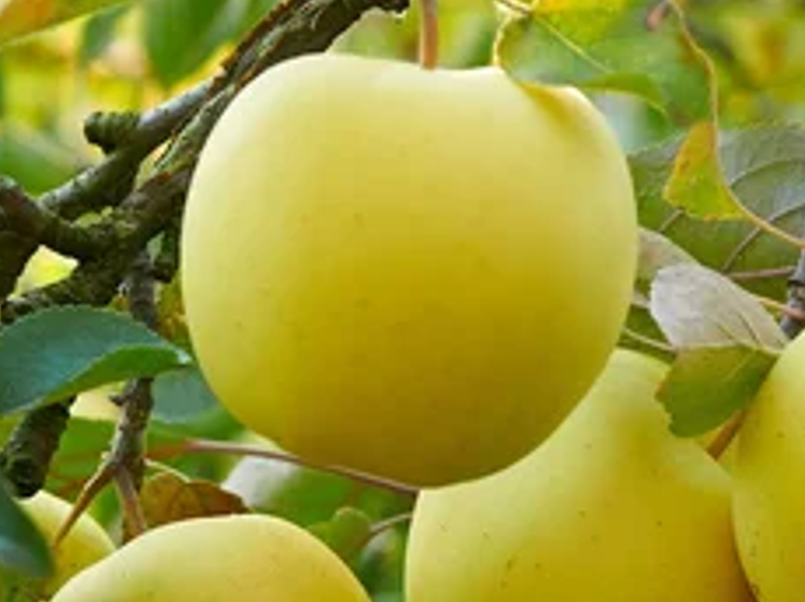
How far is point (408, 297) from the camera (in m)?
1.070
